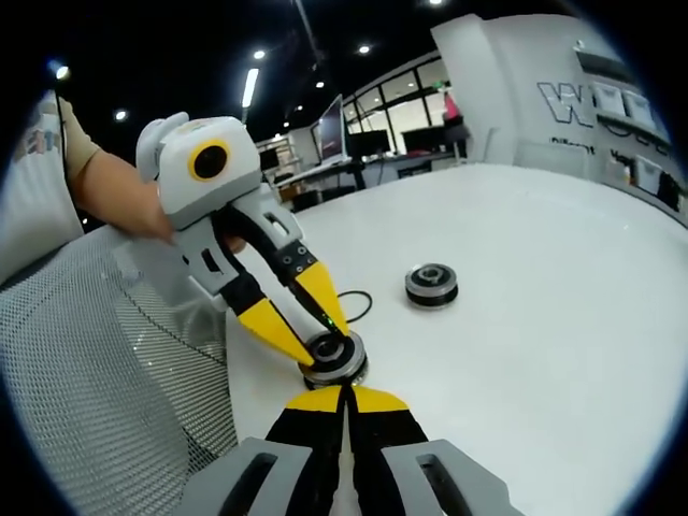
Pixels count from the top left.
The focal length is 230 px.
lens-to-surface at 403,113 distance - 2962 mm
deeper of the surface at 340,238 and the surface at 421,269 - the surface at 340,238
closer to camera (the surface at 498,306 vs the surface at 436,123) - the surface at 498,306
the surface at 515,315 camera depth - 130 mm
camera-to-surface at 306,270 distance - 139 mm
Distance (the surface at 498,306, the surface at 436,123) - 3490 mm
